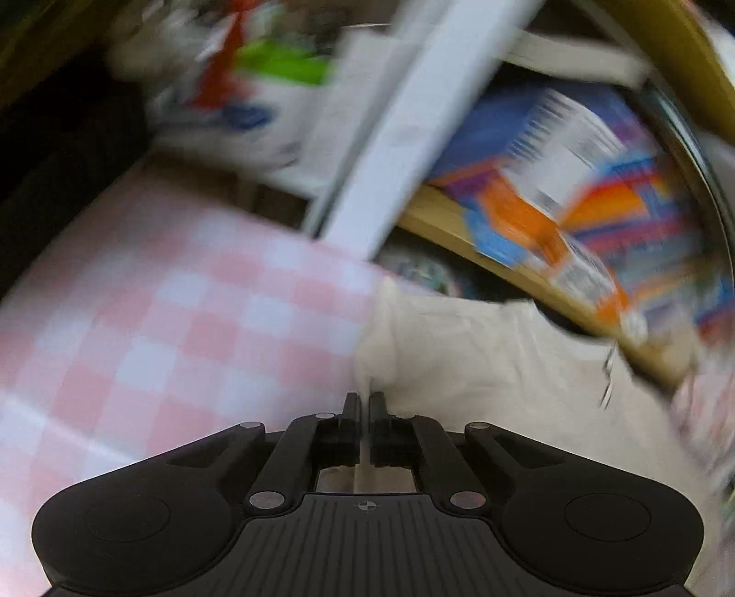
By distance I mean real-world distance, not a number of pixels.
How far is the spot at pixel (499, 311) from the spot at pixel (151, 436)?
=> 9.4 inches
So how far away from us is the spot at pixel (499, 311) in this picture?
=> 9.9 inches
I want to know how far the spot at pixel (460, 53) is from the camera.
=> 5.9 inches
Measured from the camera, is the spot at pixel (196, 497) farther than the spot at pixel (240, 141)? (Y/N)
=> N
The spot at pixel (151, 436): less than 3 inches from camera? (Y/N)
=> N
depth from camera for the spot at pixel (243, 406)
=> 5.6 inches
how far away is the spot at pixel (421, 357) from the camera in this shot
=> 7.4 inches
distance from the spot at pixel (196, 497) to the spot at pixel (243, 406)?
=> 3.5 inches
